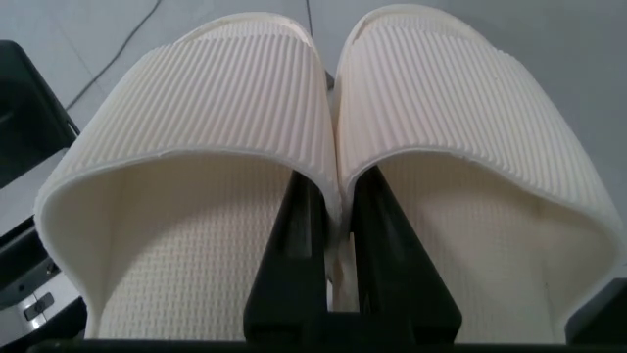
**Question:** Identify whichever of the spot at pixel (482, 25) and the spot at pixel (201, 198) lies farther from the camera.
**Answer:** Probably the spot at pixel (482, 25).

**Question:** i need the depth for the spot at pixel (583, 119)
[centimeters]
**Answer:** 30.6 centimetres.

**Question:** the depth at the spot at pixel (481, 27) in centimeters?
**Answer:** 37.4 centimetres, roughly.

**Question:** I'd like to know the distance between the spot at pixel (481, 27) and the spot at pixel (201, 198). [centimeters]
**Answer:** The distance is about 39.2 centimetres.

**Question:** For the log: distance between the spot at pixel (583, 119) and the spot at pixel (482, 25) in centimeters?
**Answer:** About 15.1 centimetres apart.

